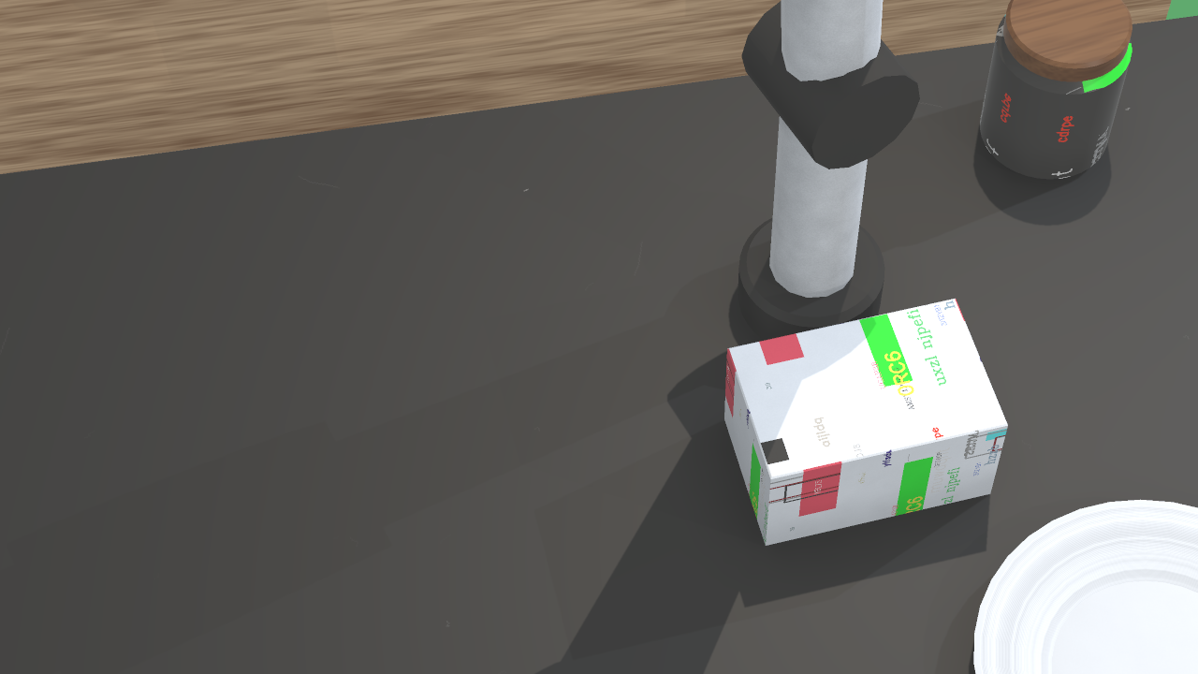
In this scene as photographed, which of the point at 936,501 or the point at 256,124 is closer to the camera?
the point at 936,501

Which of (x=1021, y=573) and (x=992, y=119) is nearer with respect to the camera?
(x=1021, y=573)

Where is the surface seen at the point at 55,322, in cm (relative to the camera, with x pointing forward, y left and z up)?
(118.2, 30.6, 0.8)

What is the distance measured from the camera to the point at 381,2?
52.76 inches

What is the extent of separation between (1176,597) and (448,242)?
0.45 m

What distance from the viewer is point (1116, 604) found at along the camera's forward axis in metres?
1.06

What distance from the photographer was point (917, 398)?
3.459 feet

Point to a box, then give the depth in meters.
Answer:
(862, 420), 1.048 meters

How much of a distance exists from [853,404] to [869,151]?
0.422 ft

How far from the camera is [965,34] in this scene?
1451mm

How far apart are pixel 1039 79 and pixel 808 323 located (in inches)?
7.38

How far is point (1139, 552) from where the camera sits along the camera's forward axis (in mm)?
1071

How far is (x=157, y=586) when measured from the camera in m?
1.09

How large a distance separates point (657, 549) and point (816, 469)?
106 mm

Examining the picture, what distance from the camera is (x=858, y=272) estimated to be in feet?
3.75

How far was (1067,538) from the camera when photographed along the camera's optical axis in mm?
1071

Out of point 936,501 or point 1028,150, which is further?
point 1028,150

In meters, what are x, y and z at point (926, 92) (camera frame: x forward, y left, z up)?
(1.257, -0.196, 0.147)
